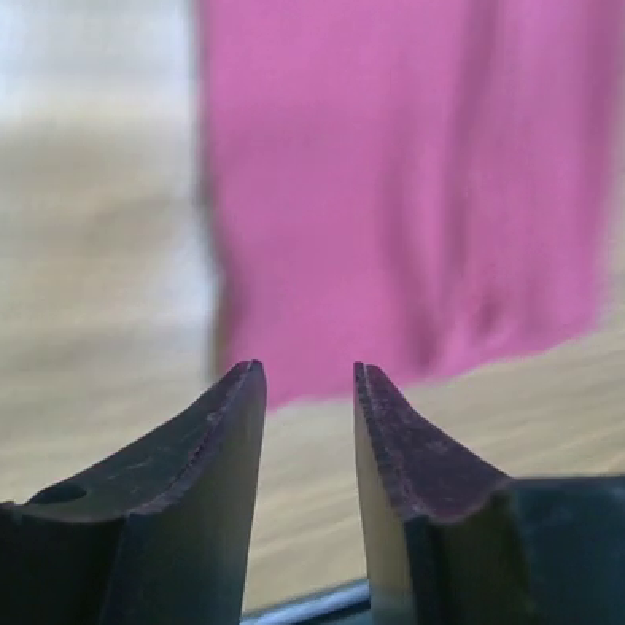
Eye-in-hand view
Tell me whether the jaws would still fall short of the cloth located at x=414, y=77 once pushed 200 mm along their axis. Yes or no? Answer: No
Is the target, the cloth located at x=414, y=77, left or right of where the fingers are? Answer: Right
